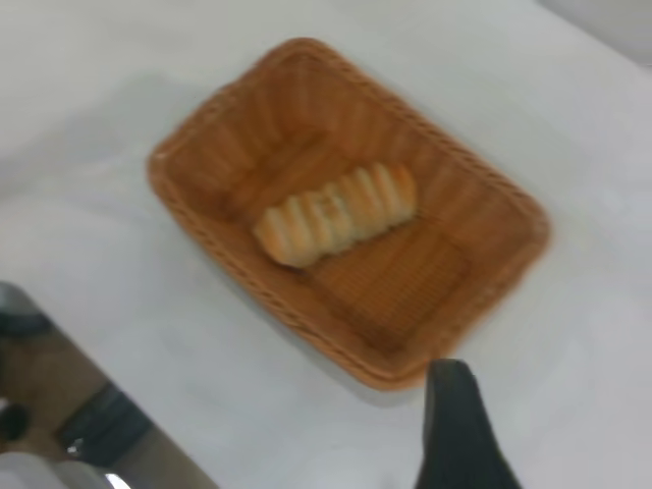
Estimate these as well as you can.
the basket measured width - 11 inches
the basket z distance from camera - 20 inches
